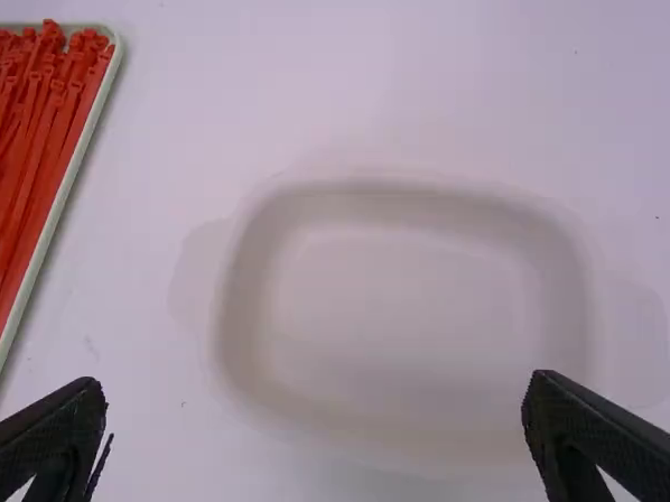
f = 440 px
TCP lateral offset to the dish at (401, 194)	right 4.9cm
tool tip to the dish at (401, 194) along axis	16.7cm
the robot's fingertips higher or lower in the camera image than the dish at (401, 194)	lower
